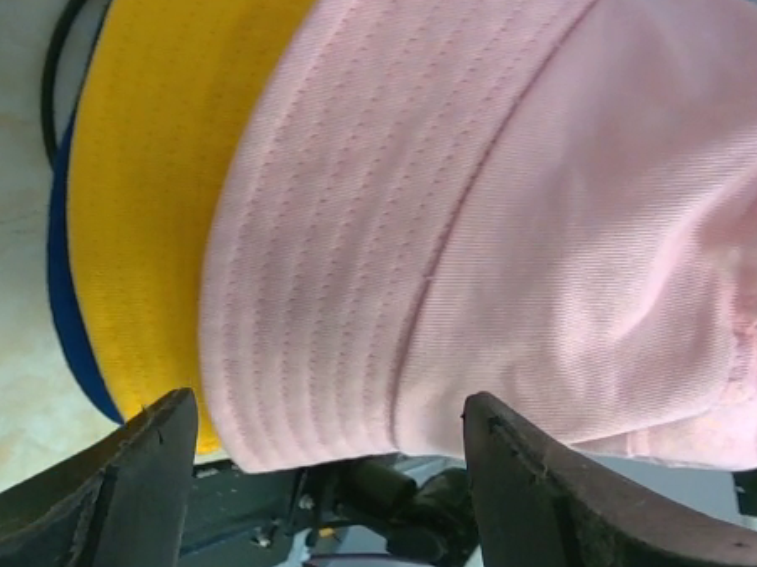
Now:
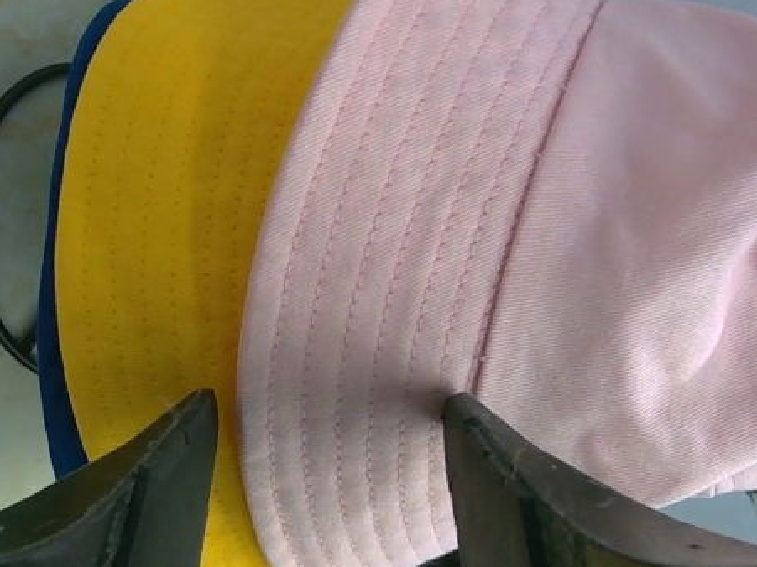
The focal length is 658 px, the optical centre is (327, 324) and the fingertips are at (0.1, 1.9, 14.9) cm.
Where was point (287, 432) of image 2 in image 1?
[243, 308]
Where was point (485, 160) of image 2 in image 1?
[468, 95]
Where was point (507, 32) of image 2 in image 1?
out of view
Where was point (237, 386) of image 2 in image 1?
[206, 253]
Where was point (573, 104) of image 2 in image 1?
[562, 62]
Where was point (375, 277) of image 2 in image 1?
[345, 181]
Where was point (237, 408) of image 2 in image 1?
[201, 274]
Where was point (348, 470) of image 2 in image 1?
[292, 356]
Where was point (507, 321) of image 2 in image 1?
[458, 247]
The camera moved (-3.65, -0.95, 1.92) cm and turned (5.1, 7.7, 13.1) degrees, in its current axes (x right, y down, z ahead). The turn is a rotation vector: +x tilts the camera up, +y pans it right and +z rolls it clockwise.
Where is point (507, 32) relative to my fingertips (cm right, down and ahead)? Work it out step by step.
Match in image 1: out of view, so can't triangulate
Depth by eye ~ 14.7 cm
Right of the camera = (x - centre x) * depth / focal length = (507 - 327) * 14.7 / 658 = 4.0 cm
Down from the camera = (y - centre y) * depth / focal length = (32 - 324) * 14.7 / 658 = -6.5 cm
Offset = (right, down, depth) - fingertips = (4.0, -6.5, 14.7) - (0.1, 1.9, 14.9) = (3.9, -8.4, -0.2) cm
Between the fingers? no
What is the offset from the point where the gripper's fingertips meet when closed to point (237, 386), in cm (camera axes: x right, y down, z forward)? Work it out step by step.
Match in image 1: (206, 253)
Lens distortion: small
Without the rotation = (206, 253) rotated by (-5.1, -7.7, -13.1) degrees = (106, 350)
Shift in x = 106 - 237 = -131 px
Pixels from centre = 106 - 327 = -221 px
Depth = (focal length * move right - pixels from centre * move ahead) / shift = (658 * (-3.65) - (-221) * 1.92) / (-131) = (-2401.7 - (-424.32)) / (-131) = -1977.38 / (-131) = 15.1 cm
Right of the camera = (x - centre x) * depth / focal length = (237 - 327) * 15.1 / 658 = -2.1 cm
Down from the camera = (y - centre y) * depth / focal length = (386 - 324) * 15.1 / 658 = 1.4 cm
Offset = (right, down, depth) - fingertips = (-2.1, 1.4, 15.1) - (0.1, 1.9, 14.9) = (-2.2, -0.5, 0.2) cm
Between the fingers? maybe
